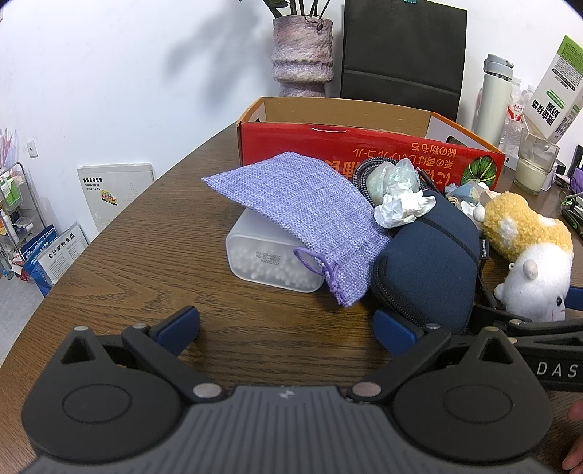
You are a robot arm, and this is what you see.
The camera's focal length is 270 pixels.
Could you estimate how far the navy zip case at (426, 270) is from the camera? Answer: 0.142 metres
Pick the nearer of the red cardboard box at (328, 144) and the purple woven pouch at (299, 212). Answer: the purple woven pouch
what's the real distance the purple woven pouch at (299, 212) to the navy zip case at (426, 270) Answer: 0.082 metres
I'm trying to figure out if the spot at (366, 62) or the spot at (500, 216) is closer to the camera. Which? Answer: the spot at (500, 216)
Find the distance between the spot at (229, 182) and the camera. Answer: 0.182 metres
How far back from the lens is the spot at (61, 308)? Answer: 0.147 metres
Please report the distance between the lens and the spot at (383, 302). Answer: 0.138 metres
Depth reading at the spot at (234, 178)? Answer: 0.184 metres
